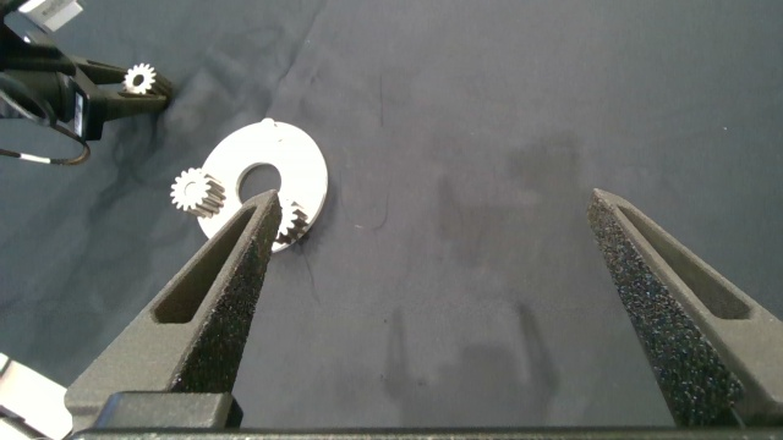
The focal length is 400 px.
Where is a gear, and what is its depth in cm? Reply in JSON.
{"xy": [200, 193], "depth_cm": 37.2}
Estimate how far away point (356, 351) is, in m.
0.338
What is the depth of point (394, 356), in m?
0.332
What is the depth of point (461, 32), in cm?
40.5
